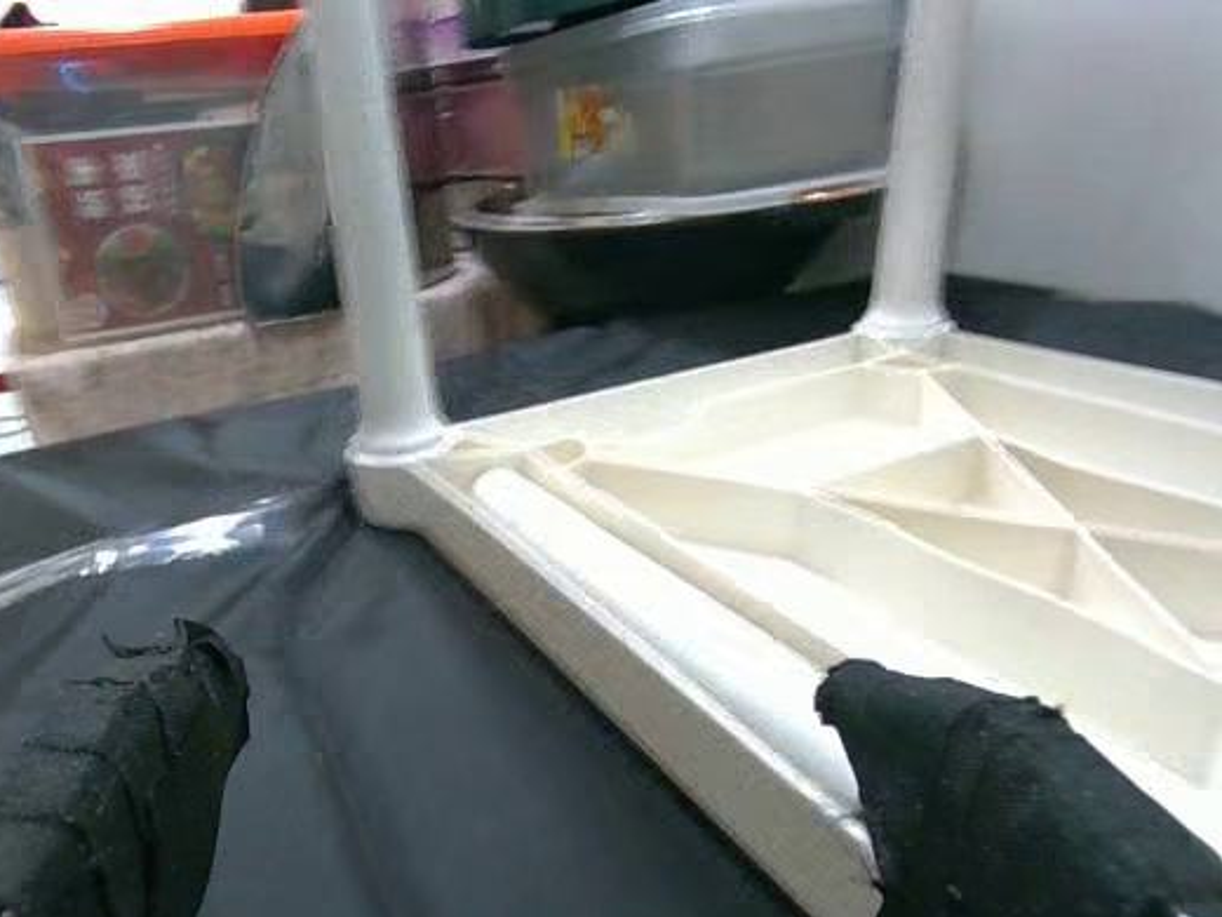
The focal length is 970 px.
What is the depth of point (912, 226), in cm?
55.3
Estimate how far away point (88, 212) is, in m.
0.880
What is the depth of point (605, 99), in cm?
75.5
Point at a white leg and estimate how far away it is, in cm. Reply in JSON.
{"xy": [403, 424], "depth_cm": 47.6}
